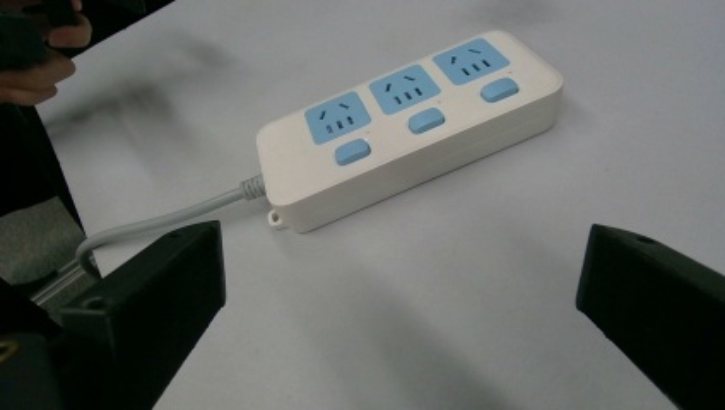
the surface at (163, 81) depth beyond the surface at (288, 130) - 5.9 inches
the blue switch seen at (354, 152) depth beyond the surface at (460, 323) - 1.3 inches
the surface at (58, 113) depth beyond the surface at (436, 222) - 7.7 inches
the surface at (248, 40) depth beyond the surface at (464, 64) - 6.2 inches
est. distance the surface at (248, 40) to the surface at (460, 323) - 13.5 inches
